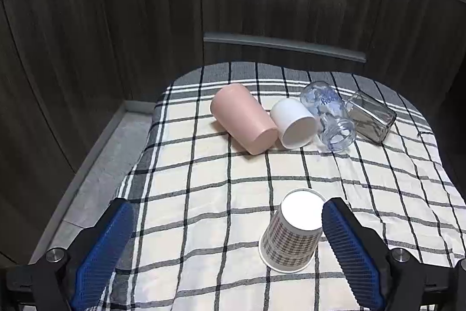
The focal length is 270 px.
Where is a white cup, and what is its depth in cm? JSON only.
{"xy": [294, 123], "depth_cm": 39.3}
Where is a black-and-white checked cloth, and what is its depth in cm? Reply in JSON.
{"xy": [231, 182], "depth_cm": 37.8}
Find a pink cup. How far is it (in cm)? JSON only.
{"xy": [244, 119], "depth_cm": 39.8}
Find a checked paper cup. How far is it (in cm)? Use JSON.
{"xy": [291, 232], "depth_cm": 23.6}
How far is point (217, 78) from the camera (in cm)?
58.2
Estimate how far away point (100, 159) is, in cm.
100.3
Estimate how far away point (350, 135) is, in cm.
40.2
